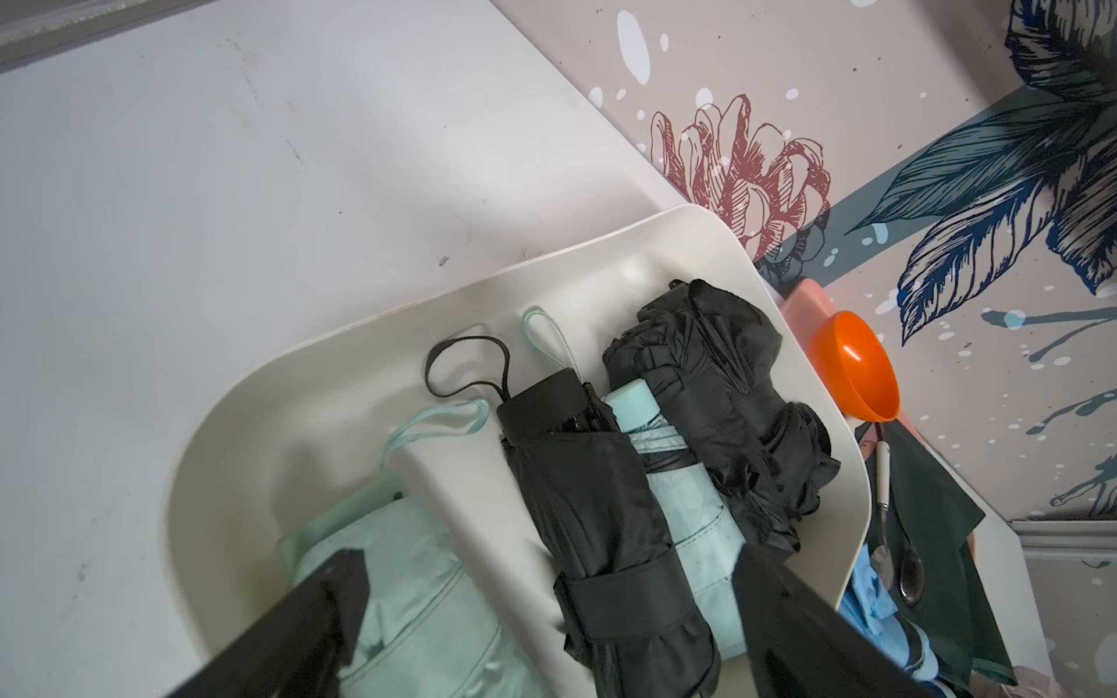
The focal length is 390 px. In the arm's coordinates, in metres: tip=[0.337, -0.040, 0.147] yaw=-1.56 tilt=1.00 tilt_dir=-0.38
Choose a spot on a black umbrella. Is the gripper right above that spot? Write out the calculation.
Black umbrella: at (700, 347)
Spot straight below the gripper: (444, 550)
Offset right in the picture ≈ 0.157 m
Offset up in the picture ≈ 0.113 m
Picture right, in the arm's axes = (cos(yaw), sin(yaw)) = (cos(-1.56), sin(-1.56)) = (0.011, -1.000)
Picture up, in the arm's axes = (-sin(yaw), cos(yaw)) = (1.000, 0.011)
Move = offset right · picture right + offset up · picture up = 0.157 · (0.011, -1.000) + 0.113 · (1.000, 0.011) = (0.115, -0.156) m
New position = tip + move = (0.337, -0.040) + (0.115, -0.156) = (0.452, -0.196) m
Length of the move = √(0.115² + (-0.156)²) = 0.194 m
Lined up (within 0.02 m)? 0.194 ≥ 0.02, so no
